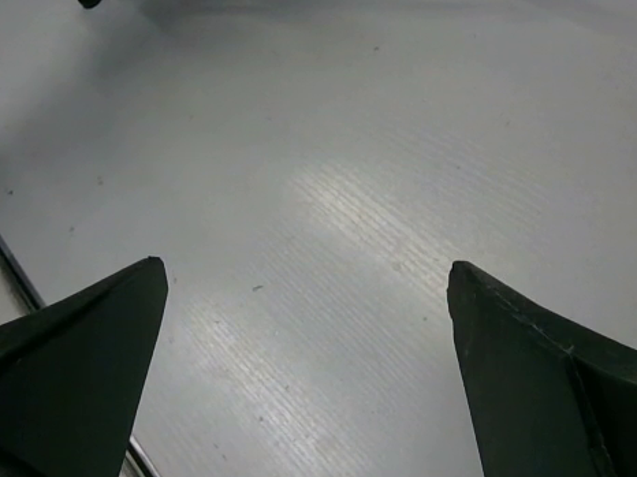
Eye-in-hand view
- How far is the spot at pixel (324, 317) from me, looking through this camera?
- 30.2 cm
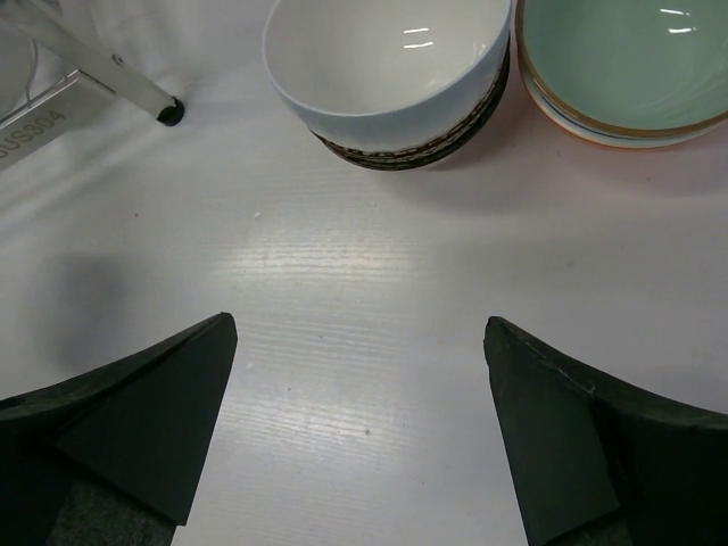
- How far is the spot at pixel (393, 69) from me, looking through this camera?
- 24.0 cm
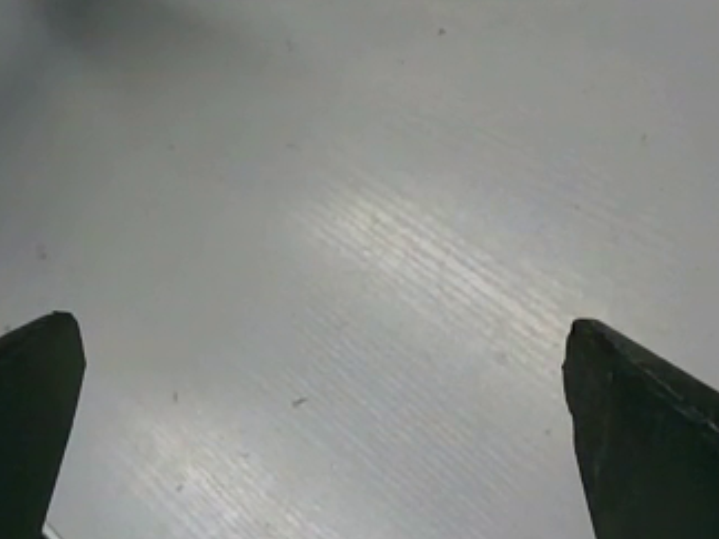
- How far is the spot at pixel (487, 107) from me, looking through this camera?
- 38.0 cm
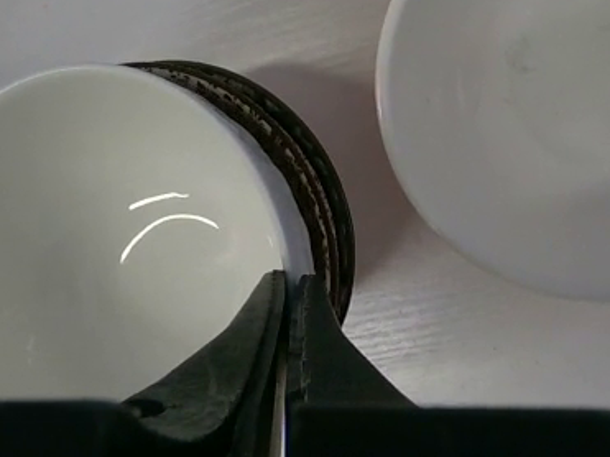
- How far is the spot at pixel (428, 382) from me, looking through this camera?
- 24.8 cm
